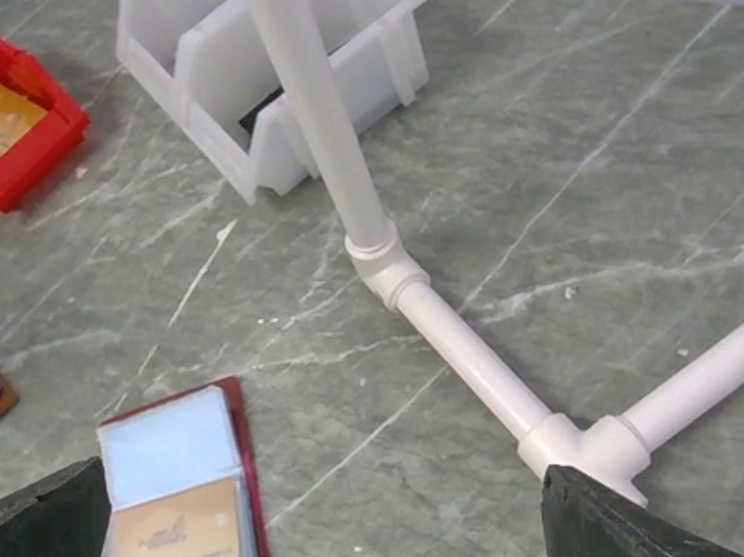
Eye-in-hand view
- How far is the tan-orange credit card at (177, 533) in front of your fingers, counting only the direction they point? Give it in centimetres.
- 14.3cm
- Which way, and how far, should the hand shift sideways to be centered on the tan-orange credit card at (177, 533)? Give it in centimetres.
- 10.1cm left
